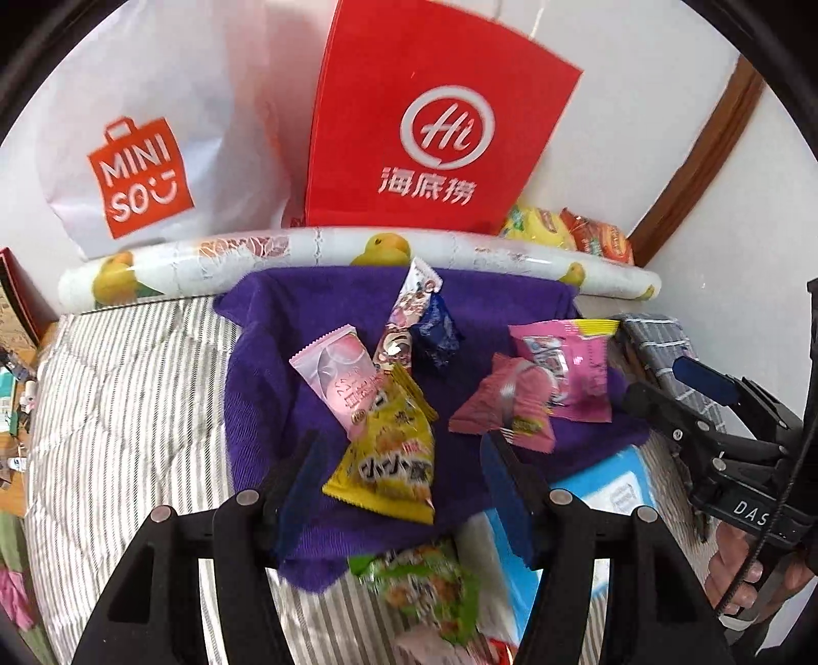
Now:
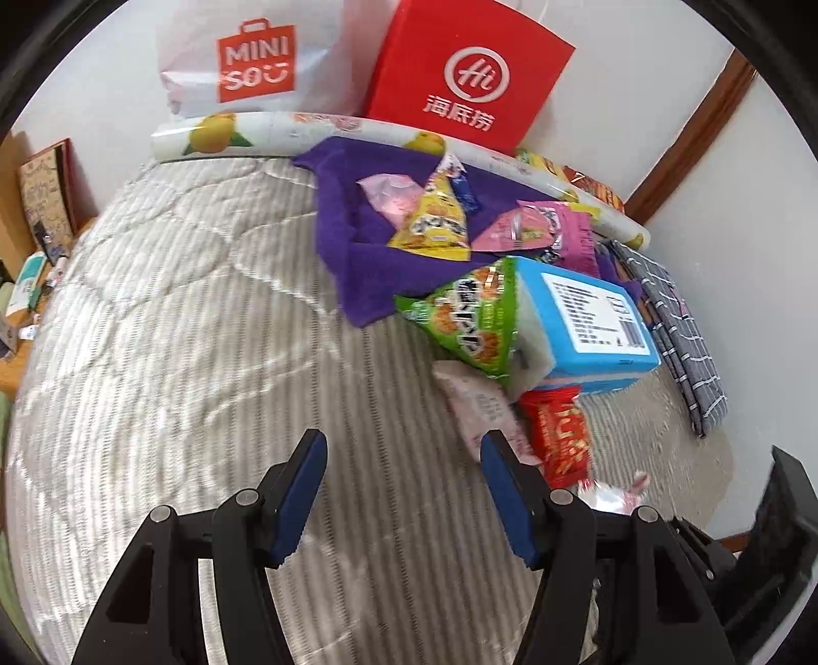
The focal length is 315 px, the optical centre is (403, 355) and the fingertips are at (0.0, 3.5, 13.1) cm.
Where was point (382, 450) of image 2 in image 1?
out of view
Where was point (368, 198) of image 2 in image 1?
[305, 382]
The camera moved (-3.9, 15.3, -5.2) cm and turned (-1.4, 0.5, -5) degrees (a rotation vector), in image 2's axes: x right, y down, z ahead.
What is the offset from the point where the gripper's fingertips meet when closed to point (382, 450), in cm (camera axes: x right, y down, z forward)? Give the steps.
Same point in image 1: out of view, so can't triangulate
Depth ≈ 16.2 cm
Right of the camera ≈ -1.1 cm
Down from the camera ≈ 5.1 cm
From the fingertips = (right, down, depth) - fingertips = (-1.1, 5.1, 16.2) - (0.0, 3.5, 13.1) = (-1.1, 1.6, 3.1) cm
Between the fingers? no
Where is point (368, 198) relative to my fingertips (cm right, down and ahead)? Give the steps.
Same point in image 1: (305, 382)
Lens distortion: too large to triangulate
Depth ≈ 26.7 cm
Right of the camera ≈ -3.3 cm
Down from the camera ≈ -14.7 cm
From the fingertips = (right, down, depth) - fingertips = (-3.3, -14.7, 26.7) - (0.0, 3.5, 13.1) = (-3.3, -18.2, 13.6) cm
Between the fingers? no
